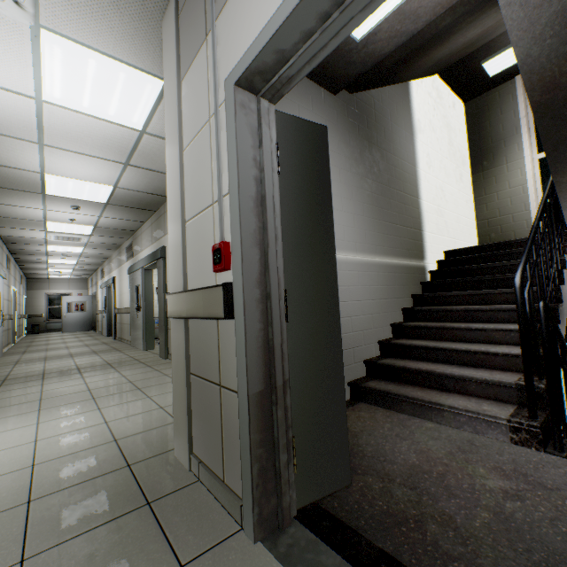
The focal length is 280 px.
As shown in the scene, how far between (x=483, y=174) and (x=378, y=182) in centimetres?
375

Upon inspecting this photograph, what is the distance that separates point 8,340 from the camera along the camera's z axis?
9523 mm

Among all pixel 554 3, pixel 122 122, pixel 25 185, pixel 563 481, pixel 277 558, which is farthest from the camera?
pixel 25 185

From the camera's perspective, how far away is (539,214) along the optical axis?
2.64m

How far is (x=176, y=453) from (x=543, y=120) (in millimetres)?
4220

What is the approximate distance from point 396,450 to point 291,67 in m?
2.30

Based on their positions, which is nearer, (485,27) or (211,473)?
(211,473)

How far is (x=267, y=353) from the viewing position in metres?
1.36

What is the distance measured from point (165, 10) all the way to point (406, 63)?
8.67 ft

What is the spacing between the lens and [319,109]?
9.97ft

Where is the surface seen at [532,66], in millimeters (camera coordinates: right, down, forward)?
(2058, -1794, 2348)

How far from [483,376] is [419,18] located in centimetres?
302

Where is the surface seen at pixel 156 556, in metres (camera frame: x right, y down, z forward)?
(-0.53, 1.15, 1.19)

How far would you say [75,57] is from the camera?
2498mm

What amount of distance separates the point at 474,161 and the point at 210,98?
6.41 metres

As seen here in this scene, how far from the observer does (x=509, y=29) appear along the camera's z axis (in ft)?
7.23

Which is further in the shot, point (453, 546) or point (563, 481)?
point (563, 481)

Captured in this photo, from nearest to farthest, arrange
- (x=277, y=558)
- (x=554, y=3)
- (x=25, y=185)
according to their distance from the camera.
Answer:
1. (x=277, y=558)
2. (x=554, y=3)
3. (x=25, y=185)

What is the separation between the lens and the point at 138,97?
3.01m

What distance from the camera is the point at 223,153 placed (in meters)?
1.50

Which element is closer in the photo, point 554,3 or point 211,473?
point 211,473

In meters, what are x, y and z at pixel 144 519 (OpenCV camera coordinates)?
(-0.69, 1.17, 1.41)

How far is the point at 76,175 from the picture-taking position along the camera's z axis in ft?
15.2
